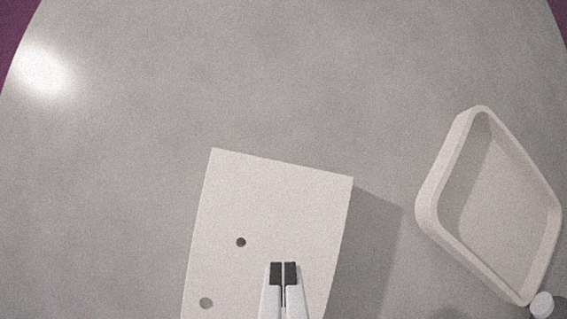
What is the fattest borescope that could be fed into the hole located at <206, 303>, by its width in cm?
About 1.0 cm

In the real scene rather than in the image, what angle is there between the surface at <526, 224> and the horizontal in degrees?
About 0 deg

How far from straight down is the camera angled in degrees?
About 9 deg

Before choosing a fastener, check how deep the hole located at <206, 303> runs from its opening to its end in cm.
About 0.5 cm

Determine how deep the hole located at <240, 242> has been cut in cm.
About 1.0 cm

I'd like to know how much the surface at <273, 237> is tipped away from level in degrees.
About 0 deg

